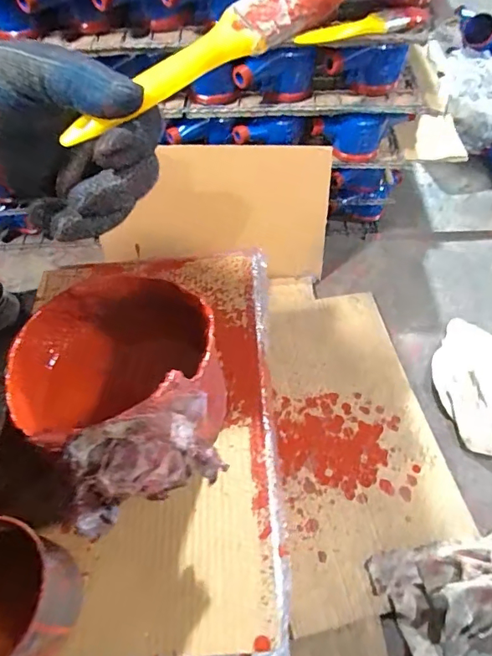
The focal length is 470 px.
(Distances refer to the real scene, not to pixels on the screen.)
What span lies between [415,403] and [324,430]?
152mm

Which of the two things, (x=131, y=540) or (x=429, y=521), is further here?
(x=429, y=521)

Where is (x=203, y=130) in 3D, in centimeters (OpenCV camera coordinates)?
(-6.3, -29.5, 68.4)

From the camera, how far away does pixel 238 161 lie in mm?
674

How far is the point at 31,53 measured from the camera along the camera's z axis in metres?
0.22

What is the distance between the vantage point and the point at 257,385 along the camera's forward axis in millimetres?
474

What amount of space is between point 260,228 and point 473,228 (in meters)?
0.45

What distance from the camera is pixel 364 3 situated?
0.60 m

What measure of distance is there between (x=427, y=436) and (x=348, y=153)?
17.38 inches

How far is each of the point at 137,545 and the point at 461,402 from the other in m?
0.51

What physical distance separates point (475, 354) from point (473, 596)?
1.143 ft

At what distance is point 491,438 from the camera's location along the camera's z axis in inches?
26.25

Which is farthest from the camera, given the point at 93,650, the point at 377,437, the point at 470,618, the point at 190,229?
the point at 190,229

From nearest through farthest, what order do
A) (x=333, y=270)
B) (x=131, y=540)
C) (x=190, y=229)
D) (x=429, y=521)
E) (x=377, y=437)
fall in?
(x=131, y=540)
(x=429, y=521)
(x=377, y=437)
(x=190, y=229)
(x=333, y=270)

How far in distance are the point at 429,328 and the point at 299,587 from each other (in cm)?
44.9

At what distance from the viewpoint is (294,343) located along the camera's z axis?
2.420 ft

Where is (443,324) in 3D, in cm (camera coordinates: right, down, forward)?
(33.7, -0.7, 78.9)

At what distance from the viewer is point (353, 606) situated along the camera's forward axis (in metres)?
0.56

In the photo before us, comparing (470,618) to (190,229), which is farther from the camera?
(190,229)

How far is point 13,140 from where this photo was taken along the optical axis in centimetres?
25.2

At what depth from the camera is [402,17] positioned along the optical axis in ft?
1.82

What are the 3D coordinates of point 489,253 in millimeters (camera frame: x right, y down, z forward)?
(457, -139, 857)

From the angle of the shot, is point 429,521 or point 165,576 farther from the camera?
point 429,521
